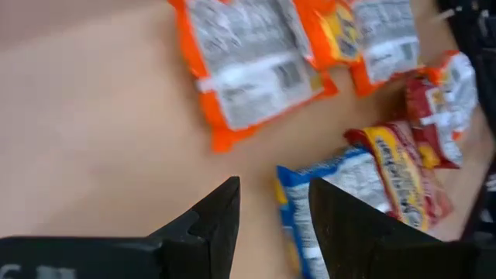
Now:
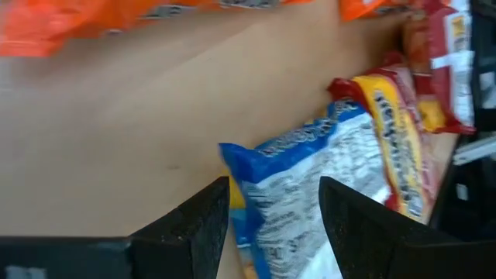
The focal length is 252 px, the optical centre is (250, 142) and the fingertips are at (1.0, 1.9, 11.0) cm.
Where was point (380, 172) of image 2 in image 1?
[381, 192]
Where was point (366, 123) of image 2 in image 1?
[368, 159]
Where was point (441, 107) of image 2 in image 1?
[434, 150]
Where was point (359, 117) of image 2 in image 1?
[362, 155]
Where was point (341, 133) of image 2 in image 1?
[348, 165]
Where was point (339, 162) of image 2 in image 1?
[346, 182]
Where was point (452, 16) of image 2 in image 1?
[431, 90]
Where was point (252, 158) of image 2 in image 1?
[292, 174]
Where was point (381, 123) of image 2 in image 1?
[381, 157]
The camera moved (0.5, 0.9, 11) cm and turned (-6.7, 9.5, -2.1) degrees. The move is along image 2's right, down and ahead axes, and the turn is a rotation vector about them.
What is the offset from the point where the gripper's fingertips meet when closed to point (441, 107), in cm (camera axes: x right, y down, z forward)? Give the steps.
In image 1: (434, 150)
Lens distortion: small
Without the rotation = (434, 150) rotated by (6.7, -9.5, 2.1) degrees = (377, 126)
Shift in x = 377 - 441 = -64 px
Pixels from centre = 377 - 250 = 127 px
Depth = (focal length * move right - pixels from centre * move ahead) / shift = (252 * 0.5 - 127 * 11) / (-64) = (126 - 1397) / (-64) = -1271 / (-64) = 19.9 cm
Right of the camera: about 15.3 cm
Down from the camera: about -2.8 cm
Offset = (right, down, depth) - fingertips = (15.3, -2.8, 19.9) - (1.0, 1.9, 11.0) = (14.3, -4.7, 8.9) cm
Between the fingers? no
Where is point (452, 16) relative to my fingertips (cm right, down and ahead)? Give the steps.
In image 1: (431, 90)
Lens distortion: small
Without the rotation = (431, 90) rotated by (6.7, -9.5, 2.1) degrees = (380, 71)
Shift in x = 380 - 452 = -72 px
Pixels from centre = 380 - 250 = 130 px
Depth = (focal length * move right - pixels from centre * move ahead) / shift = (252 * 0.5 - 130 * 11) / (-72) = (126 - 1430) / (-72) = -1304 / (-72) = 18.1 cm
Right of the camera: about 14.8 cm
Down from the camera: about -9.2 cm
Offset = (right, down, depth) - fingertips = (14.8, -9.2, 18.1) - (1.0, 1.9, 11.0) = (13.8, -11.1, 7.1) cm
Between the fingers? no
